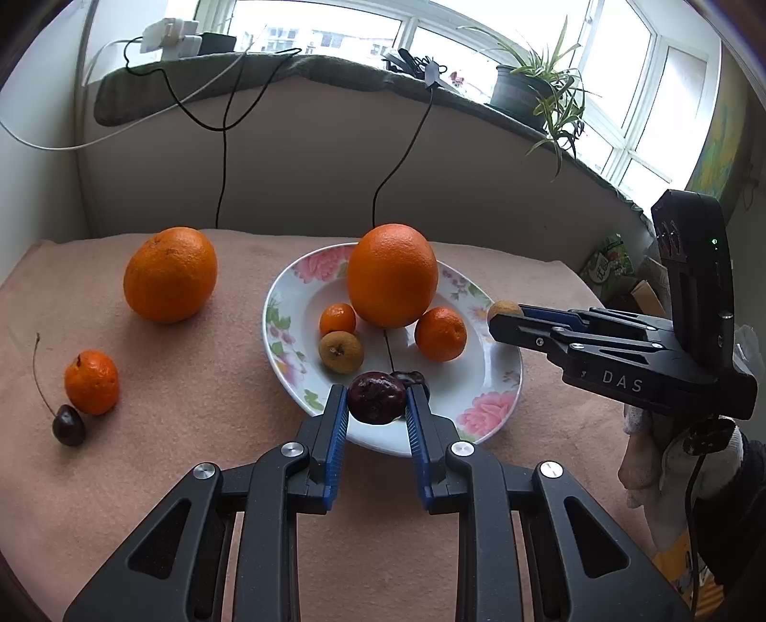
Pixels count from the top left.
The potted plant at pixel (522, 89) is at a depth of 376 millimeters.
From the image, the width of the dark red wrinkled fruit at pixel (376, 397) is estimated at 23 millimeters.
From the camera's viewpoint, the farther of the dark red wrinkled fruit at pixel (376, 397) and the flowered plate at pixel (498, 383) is the flowered plate.
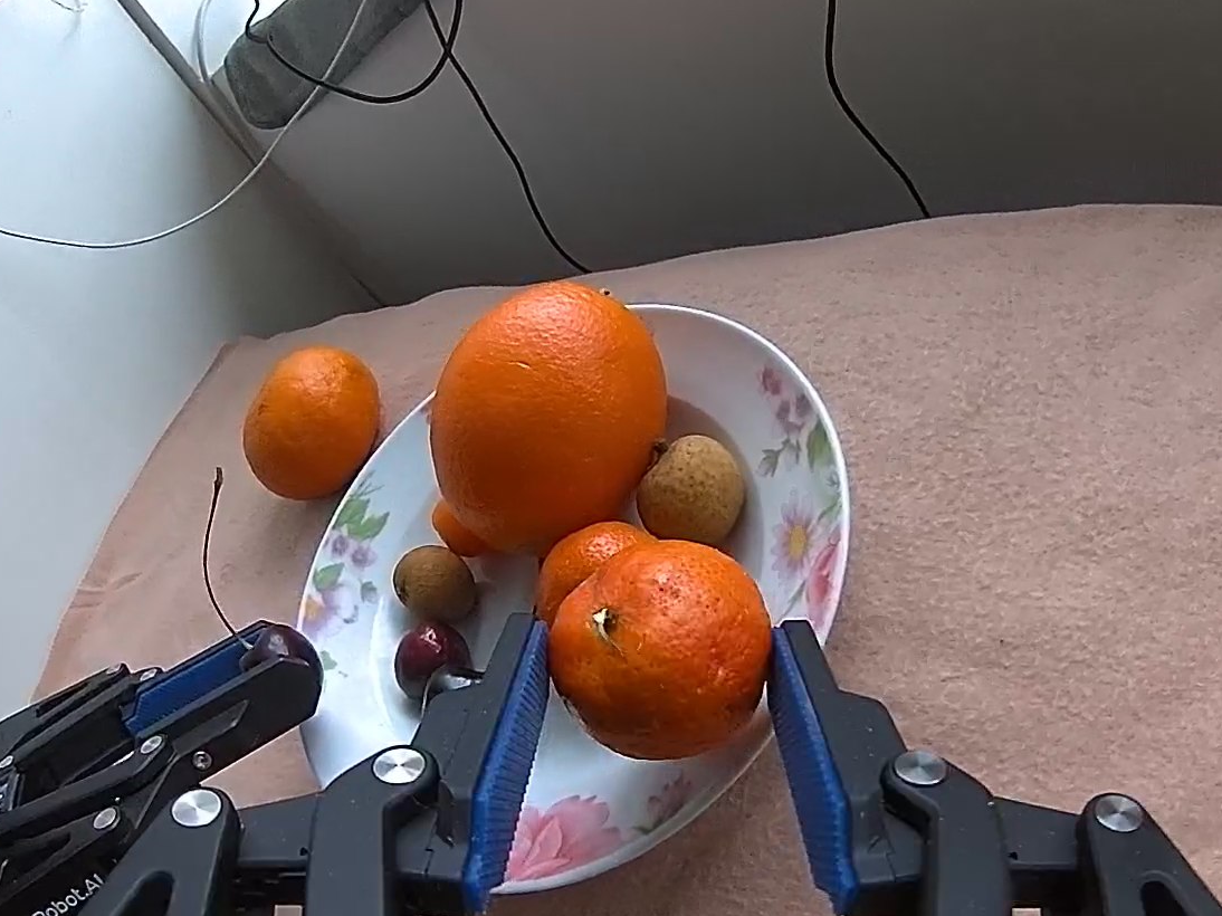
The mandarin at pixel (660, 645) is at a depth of 104 millimeters.
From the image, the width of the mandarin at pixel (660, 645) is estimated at 37 millimeters.
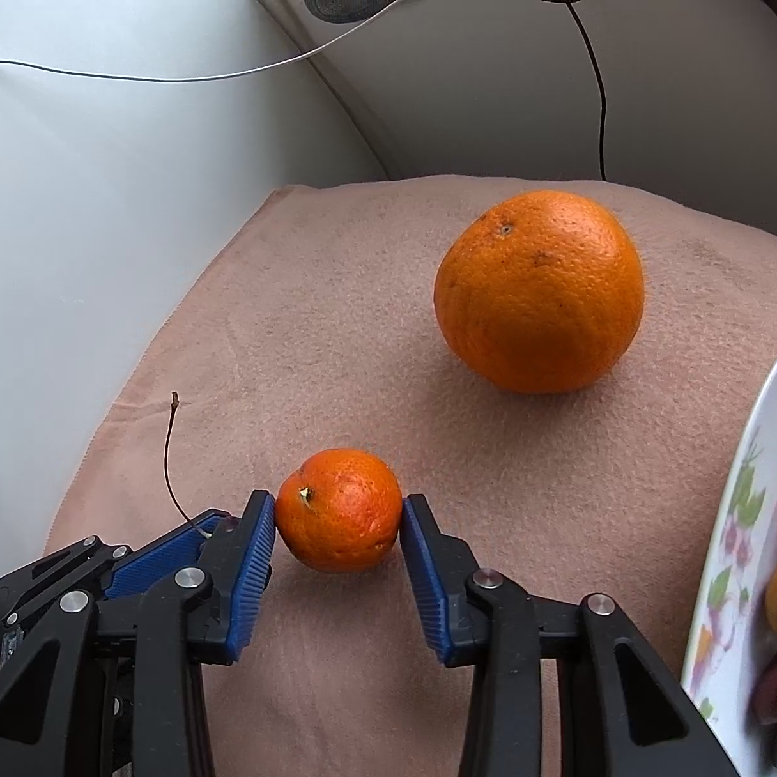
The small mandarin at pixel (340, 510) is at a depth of 106 millimeters.
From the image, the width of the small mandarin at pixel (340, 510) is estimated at 38 millimeters.
